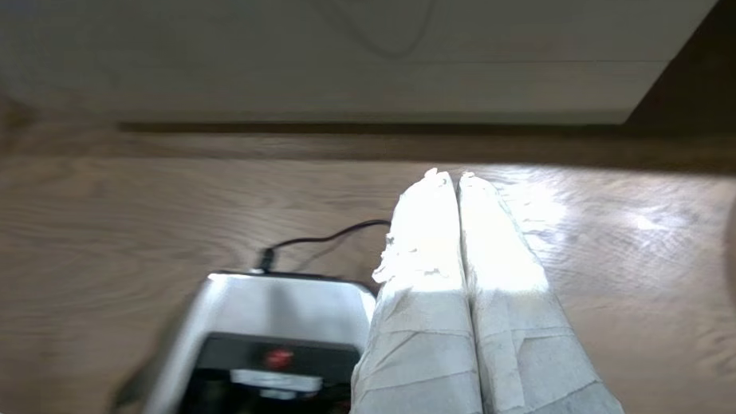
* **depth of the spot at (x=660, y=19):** 0.53 metres
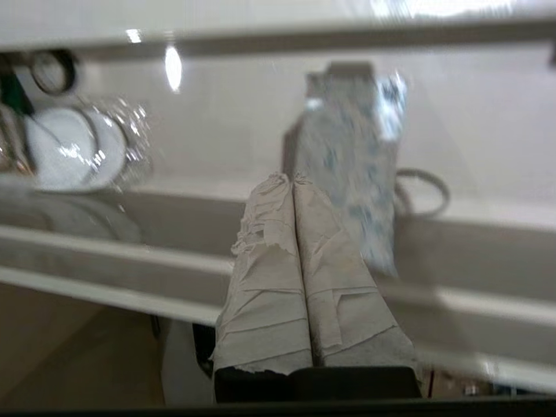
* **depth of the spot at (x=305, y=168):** 0.37 metres
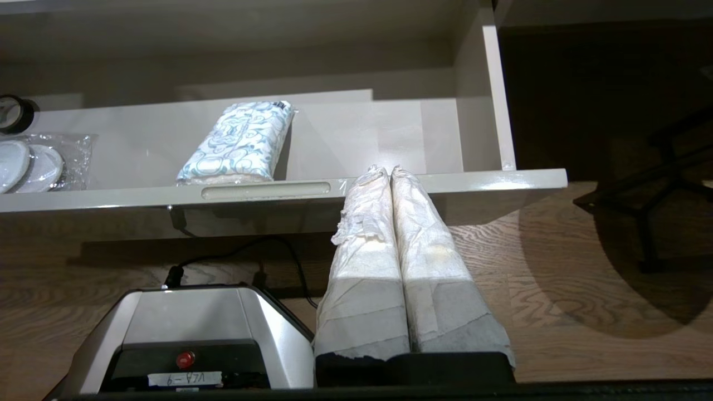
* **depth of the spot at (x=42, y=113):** 0.58 metres
